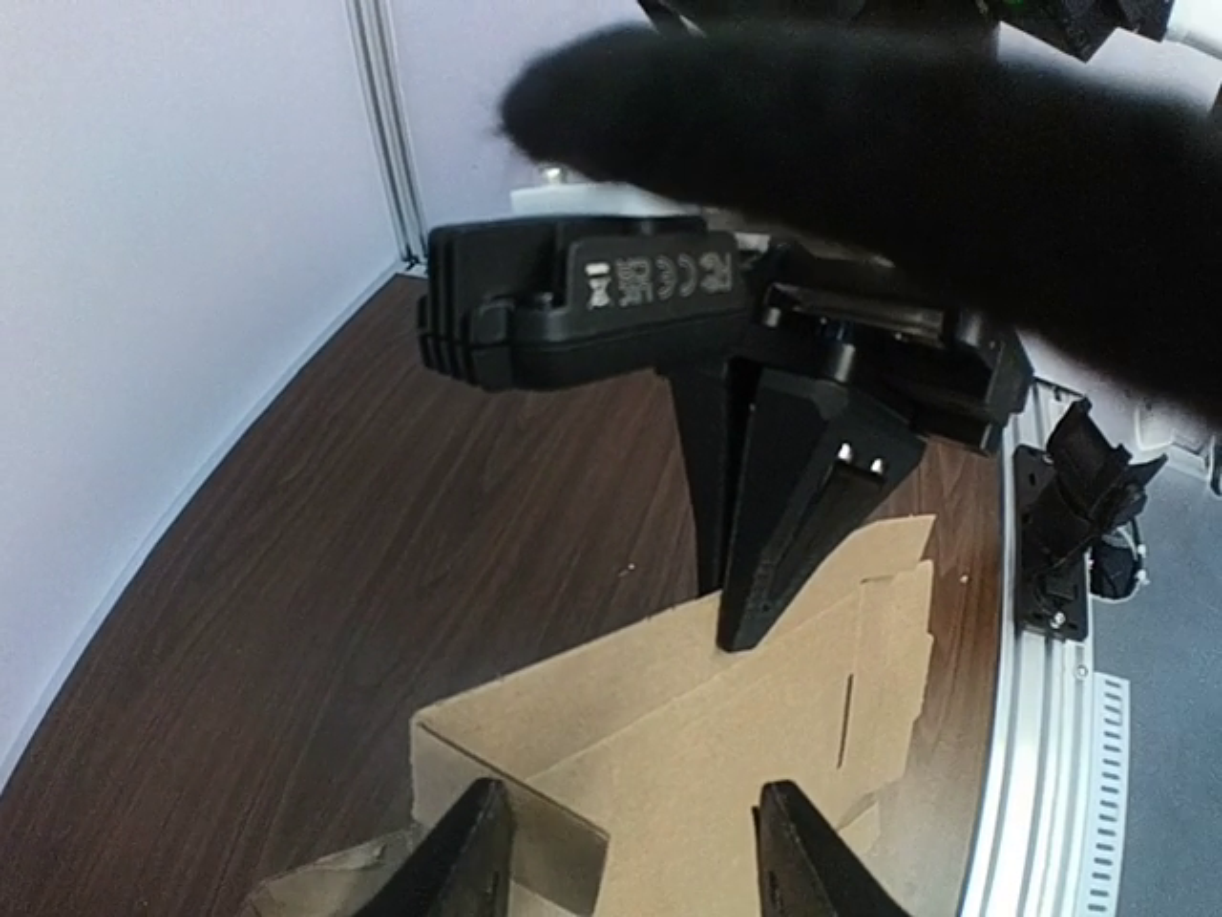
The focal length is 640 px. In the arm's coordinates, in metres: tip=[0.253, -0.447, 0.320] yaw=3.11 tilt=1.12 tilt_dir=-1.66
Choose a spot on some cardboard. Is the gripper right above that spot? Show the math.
Cardboard: at (634, 746)
Where the gripper would land: (578, 894)
Error right in the picture ≈ 0.005 m
Error up in the picture ≈ 0.023 m
Picture right, in the arm's axes = (cos(yaw), sin(yaw)) = (cos(3.11), sin(3.11)) = (-1.000, 0.032)
Picture up, in the arm's axes = (-sin(yaw), cos(yaw)) = (-0.032, -1.000)
Move = error right · picture right + error up · picture up = 0.005 · (-1.000, 0.032) + 0.023 · (-0.032, -1.000) = (-0.006, -0.023) m
New position = tip + move = (0.253, -0.447) + (-0.006, -0.023) = (0.247, -0.470) m
Length of the move = √((-0.006)² + (-0.023)²) = 0.024 m
Lined up (within 0.02 m)? 0.024 ≥ 0.02, so no
